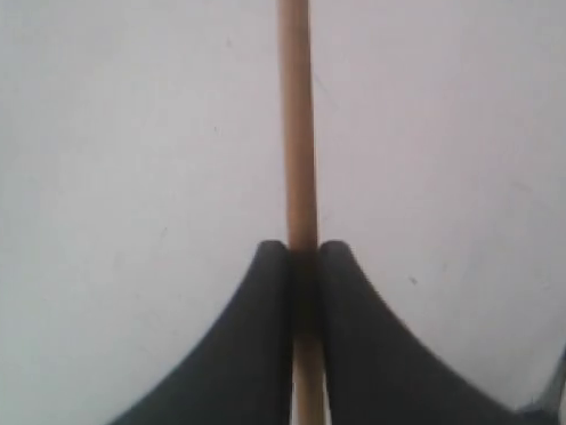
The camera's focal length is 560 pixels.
From the camera's point of view, how much farther is the spot at pixel column 69, row 27 than the spot at pixel column 472, row 350, in cm?
4.1
What is the distance between the camera and the spot at pixel column 527, row 248, in cm?
23.8
How far does the spot at pixel column 130, row 304 lie from the point of view of this shot, in cm?
24.6
